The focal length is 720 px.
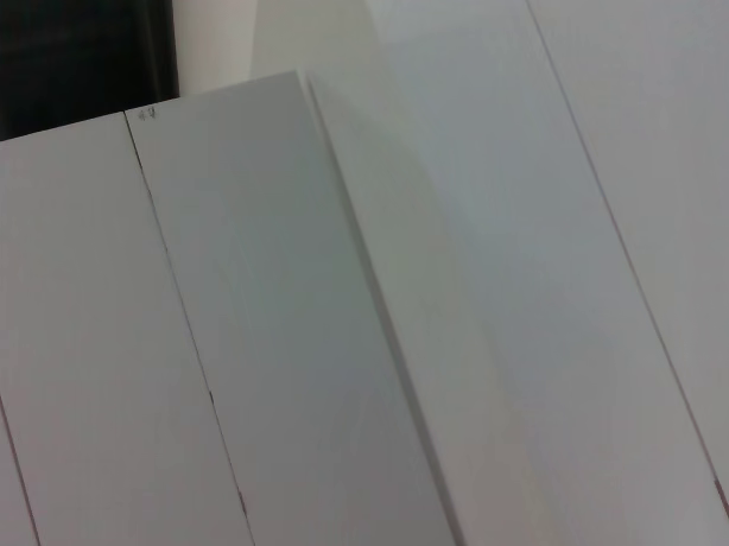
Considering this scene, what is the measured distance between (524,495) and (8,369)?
38.64 inches

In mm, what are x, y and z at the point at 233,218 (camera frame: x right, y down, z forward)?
(-266, -110, 1467)

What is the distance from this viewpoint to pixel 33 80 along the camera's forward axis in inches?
146.33

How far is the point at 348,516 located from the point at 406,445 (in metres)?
0.173

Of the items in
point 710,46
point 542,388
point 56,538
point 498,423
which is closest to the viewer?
point 710,46

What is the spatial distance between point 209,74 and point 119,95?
4.921 feet

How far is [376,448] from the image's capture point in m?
1.400

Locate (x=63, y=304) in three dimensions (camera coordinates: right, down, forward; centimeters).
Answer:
(-58.3, 6.1, 141.8)

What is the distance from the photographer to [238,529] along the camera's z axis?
4.472 feet

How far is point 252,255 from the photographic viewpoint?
1.455 meters

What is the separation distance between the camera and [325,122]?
4.770ft

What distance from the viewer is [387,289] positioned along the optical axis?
4.540 ft

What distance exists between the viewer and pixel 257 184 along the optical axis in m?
1.481

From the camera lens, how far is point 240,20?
1904 millimetres

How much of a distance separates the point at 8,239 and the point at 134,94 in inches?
103.79

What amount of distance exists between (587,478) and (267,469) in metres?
0.718

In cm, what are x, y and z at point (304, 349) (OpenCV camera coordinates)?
(-11.9, 15.2, 142.7)

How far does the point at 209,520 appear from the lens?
1364mm

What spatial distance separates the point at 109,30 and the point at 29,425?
2613 millimetres

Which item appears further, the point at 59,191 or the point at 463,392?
the point at 59,191

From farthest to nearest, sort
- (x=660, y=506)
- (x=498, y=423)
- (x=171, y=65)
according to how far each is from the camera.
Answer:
1. (x=171, y=65)
2. (x=498, y=423)
3. (x=660, y=506)

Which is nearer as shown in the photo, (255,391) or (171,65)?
(255,391)

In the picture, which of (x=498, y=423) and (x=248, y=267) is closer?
(x=498, y=423)
